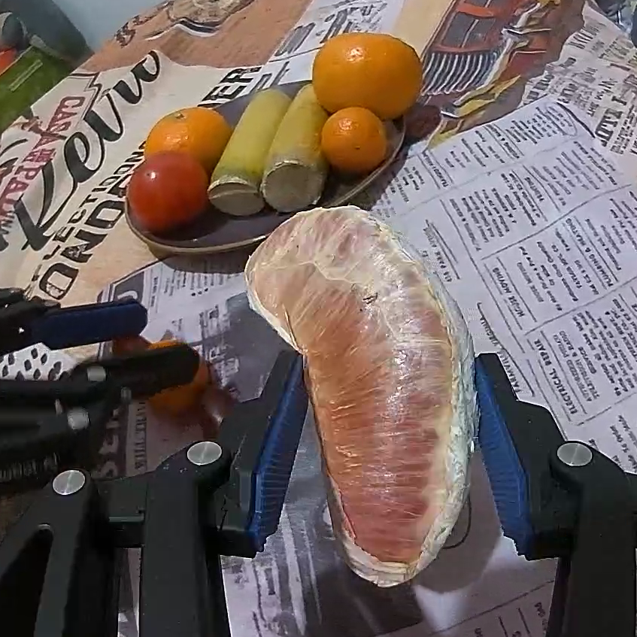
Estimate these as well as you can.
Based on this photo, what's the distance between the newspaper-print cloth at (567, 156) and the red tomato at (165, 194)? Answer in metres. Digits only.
0.221
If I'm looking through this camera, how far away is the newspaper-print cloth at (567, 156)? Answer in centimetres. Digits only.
23.9
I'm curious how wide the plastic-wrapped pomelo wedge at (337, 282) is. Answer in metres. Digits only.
0.041
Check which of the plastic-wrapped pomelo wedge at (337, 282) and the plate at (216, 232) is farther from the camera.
plate
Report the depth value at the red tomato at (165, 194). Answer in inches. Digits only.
9.1
